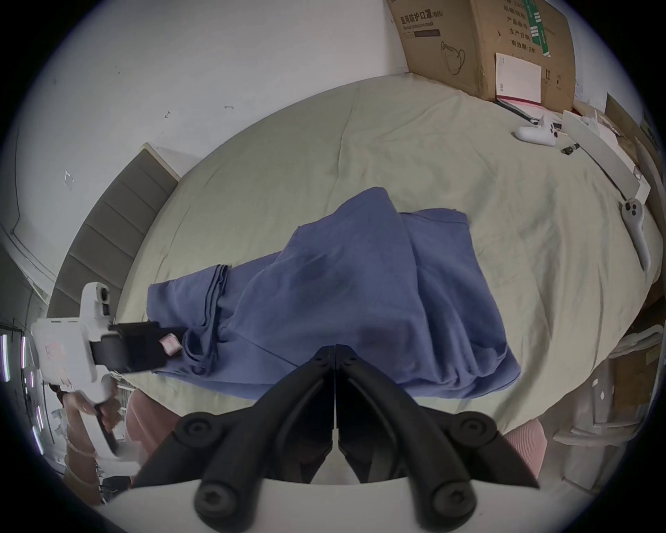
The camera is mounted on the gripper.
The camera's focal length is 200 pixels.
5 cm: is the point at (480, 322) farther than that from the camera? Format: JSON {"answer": true}
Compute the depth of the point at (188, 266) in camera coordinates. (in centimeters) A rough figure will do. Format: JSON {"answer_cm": 31}
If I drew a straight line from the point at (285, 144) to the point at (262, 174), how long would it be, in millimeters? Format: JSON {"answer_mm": 117}
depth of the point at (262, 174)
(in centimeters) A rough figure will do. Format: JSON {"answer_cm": 37}
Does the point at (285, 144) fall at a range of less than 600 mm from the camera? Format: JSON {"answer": true}
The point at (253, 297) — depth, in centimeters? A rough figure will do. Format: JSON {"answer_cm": 22}
